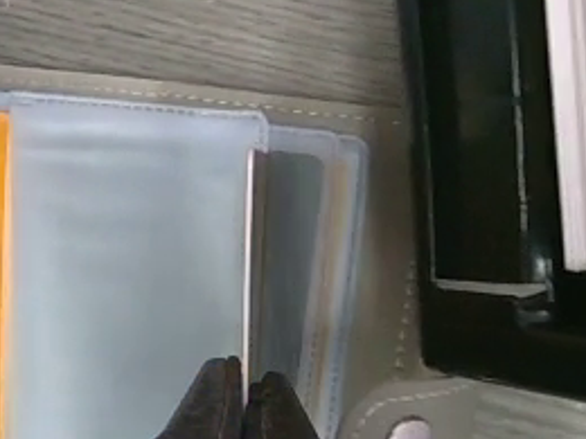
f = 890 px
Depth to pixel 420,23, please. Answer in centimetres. Around 14.5 centimetres.
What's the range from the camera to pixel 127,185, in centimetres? Around 16.9 centimetres.
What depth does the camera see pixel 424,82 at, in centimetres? Around 14.5 centimetres.
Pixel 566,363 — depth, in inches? Around 4.9 inches.
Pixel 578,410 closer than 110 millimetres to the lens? No.
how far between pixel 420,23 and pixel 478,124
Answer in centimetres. Around 1.9 centimetres.
